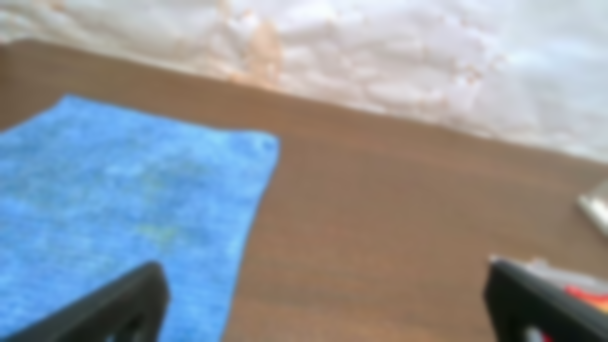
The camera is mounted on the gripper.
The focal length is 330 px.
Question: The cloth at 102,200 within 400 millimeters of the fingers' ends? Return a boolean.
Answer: True

